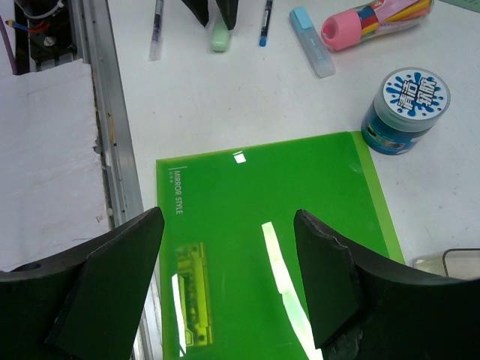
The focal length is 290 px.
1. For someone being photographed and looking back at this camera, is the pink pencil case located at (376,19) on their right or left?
left
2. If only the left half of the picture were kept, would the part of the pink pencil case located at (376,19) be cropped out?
yes
